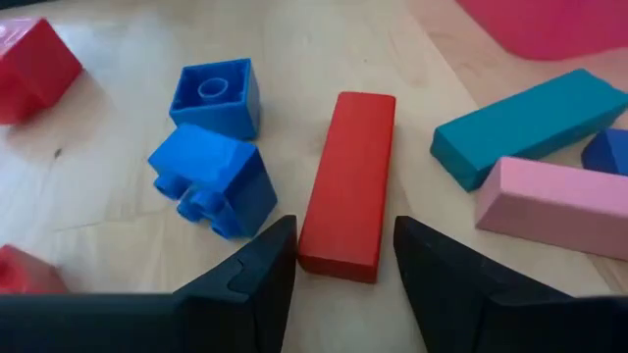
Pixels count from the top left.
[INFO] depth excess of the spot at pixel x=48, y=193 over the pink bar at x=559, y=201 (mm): 50
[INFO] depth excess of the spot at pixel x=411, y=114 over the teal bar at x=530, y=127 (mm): 30
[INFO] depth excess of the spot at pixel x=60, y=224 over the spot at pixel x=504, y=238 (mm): 22
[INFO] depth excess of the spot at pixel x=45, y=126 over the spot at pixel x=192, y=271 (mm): 56
